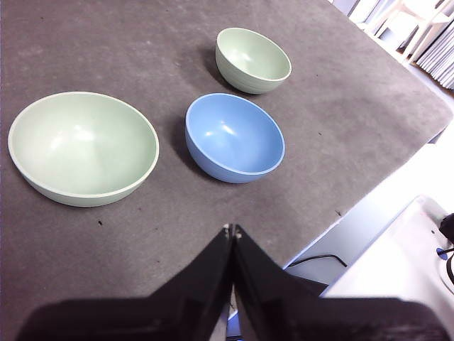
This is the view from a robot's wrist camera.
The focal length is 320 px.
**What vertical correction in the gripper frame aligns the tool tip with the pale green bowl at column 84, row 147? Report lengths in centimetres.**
3.5 cm down

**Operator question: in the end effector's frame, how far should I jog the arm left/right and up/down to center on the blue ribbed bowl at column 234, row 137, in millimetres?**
3 mm right, 49 mm down

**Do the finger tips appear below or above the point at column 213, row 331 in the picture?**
above

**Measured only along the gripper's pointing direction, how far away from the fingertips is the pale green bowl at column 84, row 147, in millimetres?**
249 mm

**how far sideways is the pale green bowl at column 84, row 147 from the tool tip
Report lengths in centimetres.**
17.3 cm left

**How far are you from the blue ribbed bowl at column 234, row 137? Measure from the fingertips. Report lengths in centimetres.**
35.5 cm

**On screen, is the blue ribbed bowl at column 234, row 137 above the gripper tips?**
yes

